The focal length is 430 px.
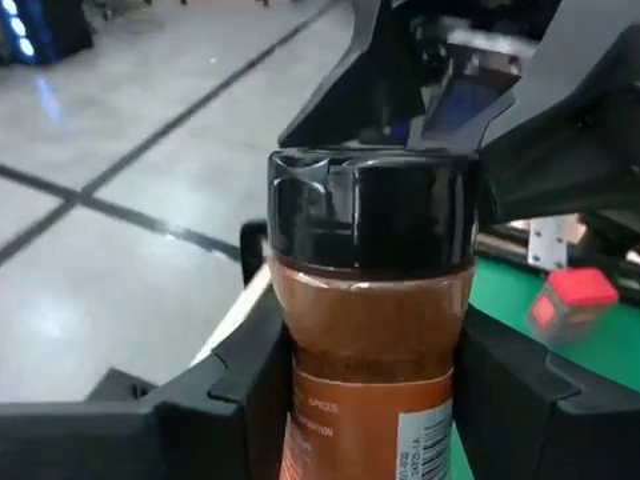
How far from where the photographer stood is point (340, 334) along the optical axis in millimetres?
78

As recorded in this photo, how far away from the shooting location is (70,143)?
6.939 feet

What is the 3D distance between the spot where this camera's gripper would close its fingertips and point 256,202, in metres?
1.796

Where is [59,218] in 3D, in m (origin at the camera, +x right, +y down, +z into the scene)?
(-1.062, -0.090, 1.754)

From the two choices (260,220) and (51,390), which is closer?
(260,220)

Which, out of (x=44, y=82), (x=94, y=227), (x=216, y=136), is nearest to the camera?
(x=94, y=227)

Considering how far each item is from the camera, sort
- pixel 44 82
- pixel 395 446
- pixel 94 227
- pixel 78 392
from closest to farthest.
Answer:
1. pixel 395 446
2. pixel 78 392
3. pixel 94 227
4. pixel 44 82

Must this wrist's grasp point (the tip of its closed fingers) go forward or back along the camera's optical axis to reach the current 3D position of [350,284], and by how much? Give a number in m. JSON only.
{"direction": "back", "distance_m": 0.034}

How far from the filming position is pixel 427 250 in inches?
2.96

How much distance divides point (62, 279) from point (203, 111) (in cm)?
121.1

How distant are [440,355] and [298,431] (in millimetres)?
33

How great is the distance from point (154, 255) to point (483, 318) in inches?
66.32

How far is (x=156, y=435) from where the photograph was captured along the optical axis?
0.118 ft

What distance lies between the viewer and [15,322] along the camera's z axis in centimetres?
141.8

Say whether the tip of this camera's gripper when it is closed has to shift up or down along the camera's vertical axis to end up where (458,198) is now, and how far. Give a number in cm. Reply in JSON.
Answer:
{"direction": "up", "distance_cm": 2.8}

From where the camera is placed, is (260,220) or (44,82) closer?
(260,220)

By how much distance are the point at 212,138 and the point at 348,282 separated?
2247 millimetres

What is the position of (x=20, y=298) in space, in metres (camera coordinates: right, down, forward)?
(-1.033, 0.200, 1.481)

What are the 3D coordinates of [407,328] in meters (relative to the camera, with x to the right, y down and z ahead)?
(0.016, 0.016, 0.077)

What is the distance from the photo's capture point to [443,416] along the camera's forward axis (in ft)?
0.274

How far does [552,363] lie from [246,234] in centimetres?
53.1

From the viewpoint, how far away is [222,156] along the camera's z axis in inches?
82.16

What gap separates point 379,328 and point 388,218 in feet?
0.065

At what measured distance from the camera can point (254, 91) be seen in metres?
2.543

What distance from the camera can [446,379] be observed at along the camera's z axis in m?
0.083

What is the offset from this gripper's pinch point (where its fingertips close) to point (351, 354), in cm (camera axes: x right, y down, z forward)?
(-0.5, 0.1, -3.1)

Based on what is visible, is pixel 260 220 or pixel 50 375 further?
pixel 50 375
